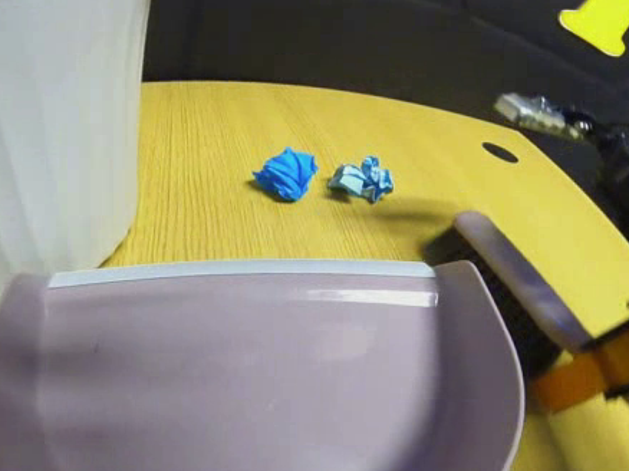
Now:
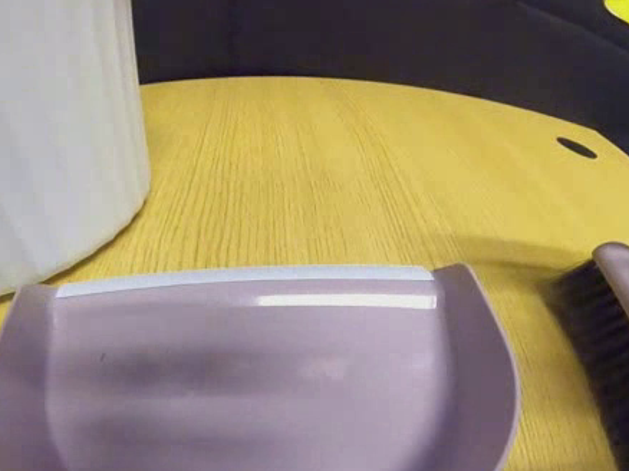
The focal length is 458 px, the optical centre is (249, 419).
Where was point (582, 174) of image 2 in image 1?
[501, 177]
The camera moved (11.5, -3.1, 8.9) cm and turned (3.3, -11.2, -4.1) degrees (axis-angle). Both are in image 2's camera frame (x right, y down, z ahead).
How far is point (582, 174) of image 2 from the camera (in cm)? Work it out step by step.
In image 1: (501, 177)
Lens distortion: too large to triangulate
Depth by eye ≈ 26.3 cm
